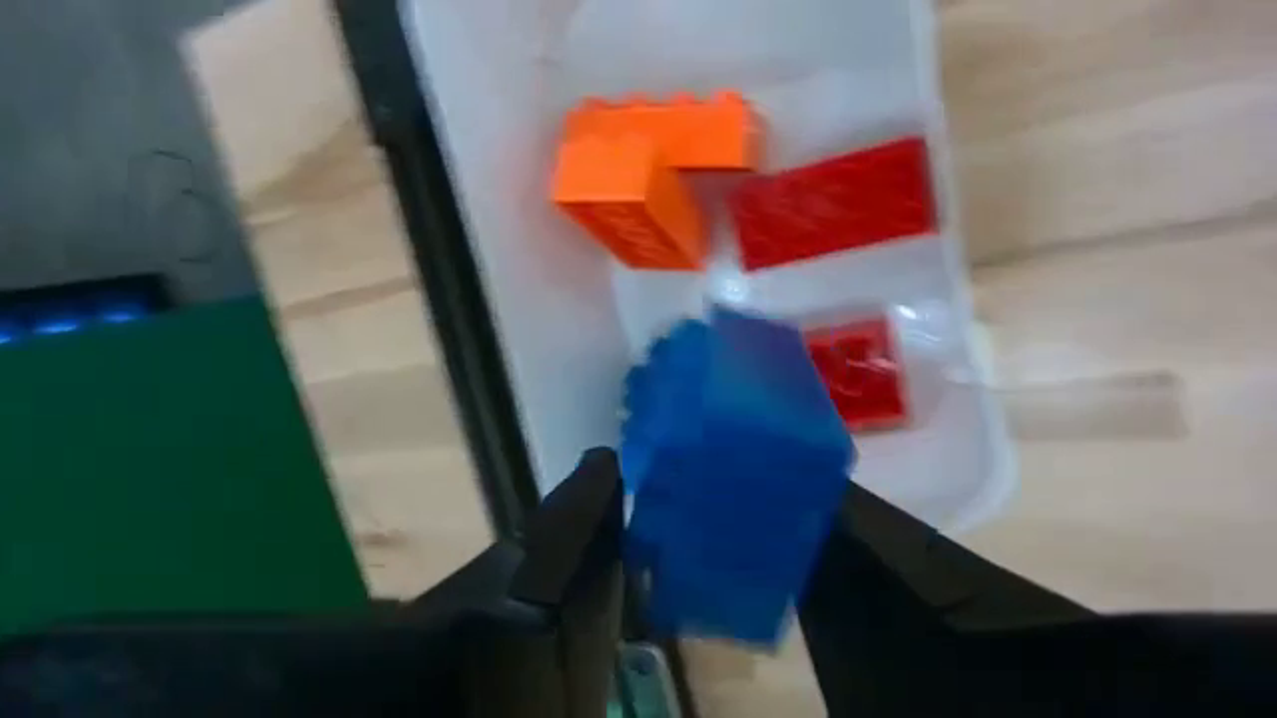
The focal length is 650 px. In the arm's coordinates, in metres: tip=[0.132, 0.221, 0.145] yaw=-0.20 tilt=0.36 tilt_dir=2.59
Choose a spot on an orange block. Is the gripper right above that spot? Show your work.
Orange block: at (643, 170)
Going straight down, the gripper lands at: (703, 478)
Error right in the image ≈ -0.046 m
Error up in the image ≈ 0.058 m
Image right, in the arm's axes = (cos(yaw), sin(yaw)) = (cos(-0.20), sin(-0.20)) = (0.980, -0.199)
Image up, in the arm's axes = (-sin(yaw), cos(yaw)) = (0.199, 0.980)
Move = error right × image right + error up × image up = -0.046 × (0.980, -0.199) + 0.058 × (0.199, 0.980) = (-0.034, 0.066) m
New position = tip + move = (0.132, 0.221) + (-0.034, 0.066) = (0.098, 0.287) m
Distance to move = √((-0.034)² + 0.066²) = 0.074 m
Lined up (within 0.02 m)? 0.074 ≥ 0.02, so no
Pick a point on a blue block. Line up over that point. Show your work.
Blue block: at (729, 479)
Going straight down, the gripper lands at: (703, 478)
Error right in the image ≈ 0.011 m
Error up in the image ≈ 0.013 m
Image right, in the arm's axes = (cos(yaw), sin(yaw)) = (cos(-0.20), sin(-0.20)) = (0.980, -0.199)
Image up, in the arm's axes = (-sin(yaw), cos(yaw)) = (0.199, 0.980)
Move = error right × image right + error up × image up = 0.011 × (0.980, -0.199) + 0.013 × (0.199, 0.980) = (0.013, 0.011) m
New position = tip + move = (0.132, 0.221) + (0.013, 0.011) = (0.145, 0.232) m
Distance to move = √(0.013² + 0.011²) = 0.017 m
Already lined up (within 0.02 m)? 0.017 < 0.02, so yes
